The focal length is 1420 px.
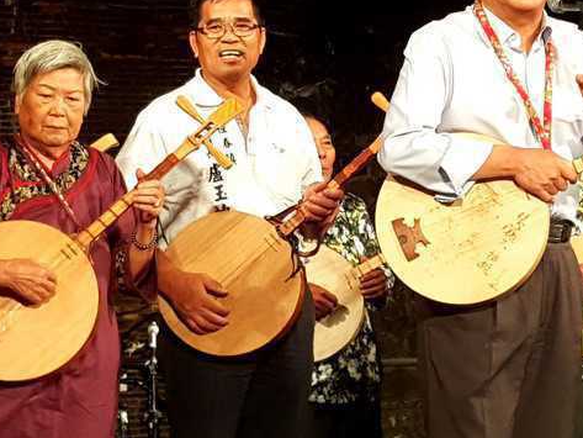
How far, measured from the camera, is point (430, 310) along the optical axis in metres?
3.35

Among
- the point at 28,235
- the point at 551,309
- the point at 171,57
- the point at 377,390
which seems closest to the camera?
the point at 551,309

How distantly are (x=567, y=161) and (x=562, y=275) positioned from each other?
276 millimetres

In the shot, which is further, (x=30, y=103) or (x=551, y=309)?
(x=30, y=103)

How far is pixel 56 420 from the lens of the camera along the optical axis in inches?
154

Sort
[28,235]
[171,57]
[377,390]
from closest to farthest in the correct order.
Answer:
[28,235] < [377,390] < [171,57]

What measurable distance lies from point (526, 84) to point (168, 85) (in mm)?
3159

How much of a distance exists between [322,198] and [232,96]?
428 mm

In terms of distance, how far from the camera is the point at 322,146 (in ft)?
17.9

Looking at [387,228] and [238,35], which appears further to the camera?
[238,35]

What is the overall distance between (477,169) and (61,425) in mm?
1394

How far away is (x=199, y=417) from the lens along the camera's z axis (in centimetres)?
408

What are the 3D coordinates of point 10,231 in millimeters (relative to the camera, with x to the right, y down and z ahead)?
(-749, 31, 3906)

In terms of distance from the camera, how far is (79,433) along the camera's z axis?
395cm

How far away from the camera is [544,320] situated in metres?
3.31

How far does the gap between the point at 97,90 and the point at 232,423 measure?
2529 millimetres

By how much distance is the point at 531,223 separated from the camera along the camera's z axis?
325cm

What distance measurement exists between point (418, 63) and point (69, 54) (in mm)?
1160

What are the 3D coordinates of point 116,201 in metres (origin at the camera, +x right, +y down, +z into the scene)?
(-0.48, -0.05, 4.00)

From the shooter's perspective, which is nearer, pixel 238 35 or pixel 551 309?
pixel 551 309

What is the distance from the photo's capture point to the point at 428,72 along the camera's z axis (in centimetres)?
340

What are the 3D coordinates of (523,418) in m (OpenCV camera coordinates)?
(0.54, 0.47, 3.31)

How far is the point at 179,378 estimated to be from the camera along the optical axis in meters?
4.12
